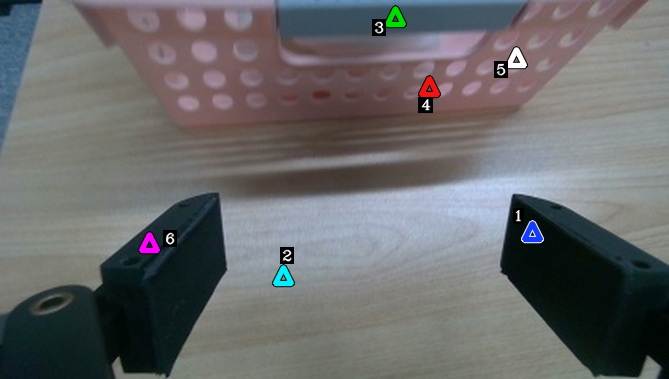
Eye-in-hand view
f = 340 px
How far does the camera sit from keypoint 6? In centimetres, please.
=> It's about 7.0 centimeters away.
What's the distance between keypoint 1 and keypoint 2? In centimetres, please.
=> About 10.0 centimeters, straight-line.
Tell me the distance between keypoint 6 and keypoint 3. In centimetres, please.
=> Best guess: 9.3 centimeters.
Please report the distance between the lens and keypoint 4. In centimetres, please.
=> It's roughly 16.2 centimeters from the lens.
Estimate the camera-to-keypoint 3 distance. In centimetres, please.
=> Roughly 10.5 centimeters from the viewpoint.
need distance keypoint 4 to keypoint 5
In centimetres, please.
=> They're about 3.9 centimeters apart.
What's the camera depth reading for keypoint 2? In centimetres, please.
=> Approximately 14.9 centimeters.
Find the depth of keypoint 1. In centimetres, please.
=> Its depth is about 8.5 centimeters.
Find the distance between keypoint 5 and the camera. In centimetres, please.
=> Keypoint 5 sits about 15.1 centimeters away.
